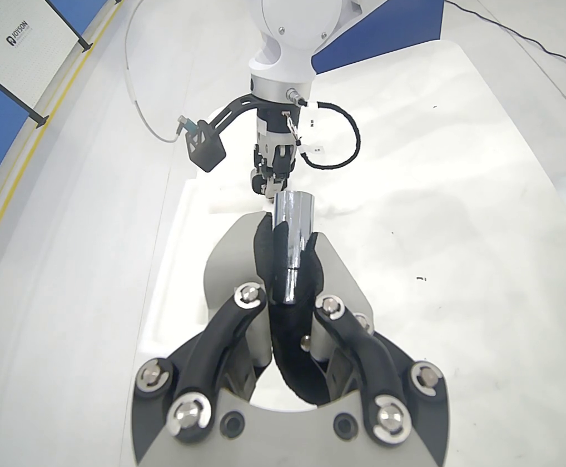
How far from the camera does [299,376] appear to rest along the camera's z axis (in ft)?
0.357

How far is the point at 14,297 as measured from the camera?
1610 millimetres

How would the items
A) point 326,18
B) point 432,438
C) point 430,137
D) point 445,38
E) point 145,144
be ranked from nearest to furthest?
1. point 432,438
2. point 326,18
3. point 430,137
4. point 445,38
5. point 145,144

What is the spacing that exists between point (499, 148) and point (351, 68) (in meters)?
0.364

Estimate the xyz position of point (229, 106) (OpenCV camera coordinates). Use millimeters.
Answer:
(-63, -152, 320)

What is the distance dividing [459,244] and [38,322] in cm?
200.5

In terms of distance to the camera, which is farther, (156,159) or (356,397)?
(156,159)

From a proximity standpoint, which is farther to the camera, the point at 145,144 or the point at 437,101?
the point at 145,144

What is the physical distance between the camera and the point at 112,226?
1575 millimetres

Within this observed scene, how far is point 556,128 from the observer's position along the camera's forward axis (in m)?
0.976

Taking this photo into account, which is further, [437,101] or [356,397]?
[437,101]

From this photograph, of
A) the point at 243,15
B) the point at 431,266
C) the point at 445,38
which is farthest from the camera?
the point at 243,15

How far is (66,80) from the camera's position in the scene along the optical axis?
3044mm

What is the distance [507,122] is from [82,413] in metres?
1.716

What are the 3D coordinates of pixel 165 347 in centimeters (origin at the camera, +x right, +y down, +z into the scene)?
(-16.8, 16.4, 37.9)

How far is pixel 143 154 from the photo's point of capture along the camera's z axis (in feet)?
5.922

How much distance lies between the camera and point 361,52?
24.96 inches

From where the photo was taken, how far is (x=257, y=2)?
0.781 ft

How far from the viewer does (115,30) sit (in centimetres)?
334.0

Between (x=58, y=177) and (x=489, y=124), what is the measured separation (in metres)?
2.703

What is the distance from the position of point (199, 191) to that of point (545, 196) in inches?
21.75

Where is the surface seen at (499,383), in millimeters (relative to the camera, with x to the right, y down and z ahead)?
(238, 165, 268)

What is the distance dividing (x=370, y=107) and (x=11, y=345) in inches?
84.26
